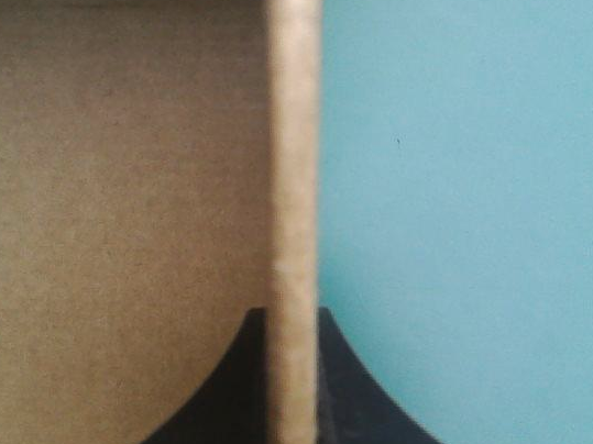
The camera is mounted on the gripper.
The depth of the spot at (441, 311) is 36.2 centimetres.
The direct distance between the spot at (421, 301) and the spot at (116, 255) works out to 26.0 centimetres.
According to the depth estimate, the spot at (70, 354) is 14.7 centimetres from the camera.
